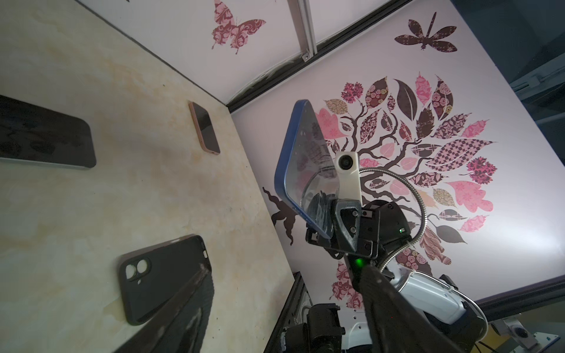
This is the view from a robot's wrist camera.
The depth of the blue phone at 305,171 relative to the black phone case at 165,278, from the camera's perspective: closer.
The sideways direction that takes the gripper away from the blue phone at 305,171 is left.
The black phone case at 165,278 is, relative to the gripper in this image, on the left.
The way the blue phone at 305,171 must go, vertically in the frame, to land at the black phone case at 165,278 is down.
